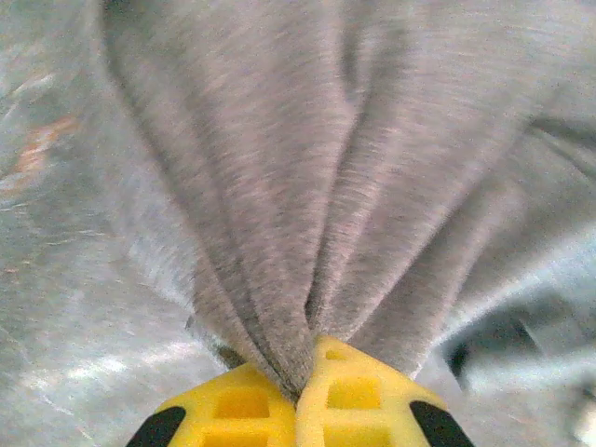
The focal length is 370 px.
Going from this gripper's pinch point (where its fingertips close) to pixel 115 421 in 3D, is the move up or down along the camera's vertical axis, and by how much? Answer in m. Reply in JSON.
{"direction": "down", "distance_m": 0.067}

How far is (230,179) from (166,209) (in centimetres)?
3.1

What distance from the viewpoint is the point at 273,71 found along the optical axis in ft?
0.58

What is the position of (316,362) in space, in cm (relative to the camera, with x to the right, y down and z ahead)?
(0.5, 3.0, 8.0)

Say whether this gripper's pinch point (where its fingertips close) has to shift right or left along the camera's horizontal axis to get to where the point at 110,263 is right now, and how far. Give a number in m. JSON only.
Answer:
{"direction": "left", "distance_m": 0.085}

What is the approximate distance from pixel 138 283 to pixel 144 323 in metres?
0.02

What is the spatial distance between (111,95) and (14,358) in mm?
120

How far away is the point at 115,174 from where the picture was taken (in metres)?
0.15

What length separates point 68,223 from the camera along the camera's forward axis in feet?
0.50

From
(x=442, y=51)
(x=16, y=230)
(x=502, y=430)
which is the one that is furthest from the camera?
(x=502, y=430)

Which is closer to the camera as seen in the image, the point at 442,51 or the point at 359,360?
the point at 359,360

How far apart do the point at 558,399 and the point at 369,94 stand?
1.753ft

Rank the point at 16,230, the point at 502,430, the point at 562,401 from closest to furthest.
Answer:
the point at 16,230
the point at 502,430
the point at 562,401

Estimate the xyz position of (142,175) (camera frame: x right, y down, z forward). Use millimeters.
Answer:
(-65, -21, 157)

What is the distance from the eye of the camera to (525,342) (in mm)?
333

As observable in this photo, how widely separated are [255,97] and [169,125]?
0.140 ft

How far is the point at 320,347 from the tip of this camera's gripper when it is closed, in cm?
1.0

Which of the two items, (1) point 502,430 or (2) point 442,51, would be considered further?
(1) point 502,430

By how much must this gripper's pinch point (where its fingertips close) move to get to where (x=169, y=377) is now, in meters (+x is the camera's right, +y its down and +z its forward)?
(-0.068, 0.048, 0.103)

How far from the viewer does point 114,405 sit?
18.5 cm

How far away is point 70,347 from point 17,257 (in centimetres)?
4.9

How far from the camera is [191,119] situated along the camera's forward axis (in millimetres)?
164

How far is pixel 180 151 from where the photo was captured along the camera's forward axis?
0.532 ft

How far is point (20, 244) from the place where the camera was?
147mm

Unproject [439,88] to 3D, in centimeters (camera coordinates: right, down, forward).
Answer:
(9.0, -8.5, 22.6)

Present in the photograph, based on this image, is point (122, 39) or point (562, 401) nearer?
point (122, 39)

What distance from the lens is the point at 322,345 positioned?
0.09 m
